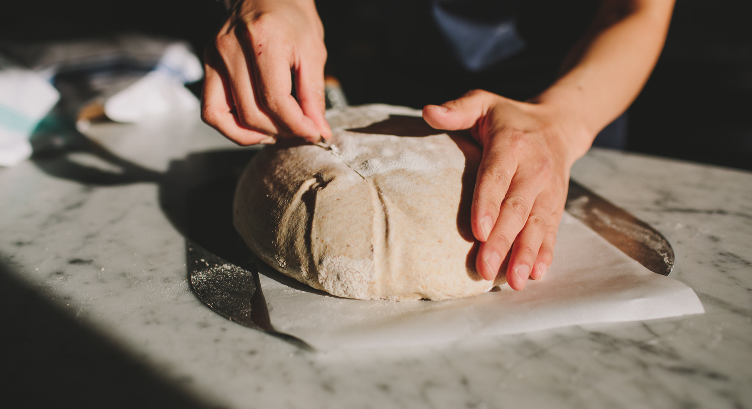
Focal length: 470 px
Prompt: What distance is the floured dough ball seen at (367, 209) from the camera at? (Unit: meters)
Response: about 0.371 meters

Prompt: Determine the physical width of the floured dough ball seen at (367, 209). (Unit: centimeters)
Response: about 19.0 centimeters

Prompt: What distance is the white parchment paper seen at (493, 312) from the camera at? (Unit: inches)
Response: about 13.8 inches

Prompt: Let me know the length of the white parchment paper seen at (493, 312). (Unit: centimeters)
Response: about 31.3 centimeters

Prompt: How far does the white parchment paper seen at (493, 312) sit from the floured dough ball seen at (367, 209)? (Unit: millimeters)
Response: about 123 millimeters

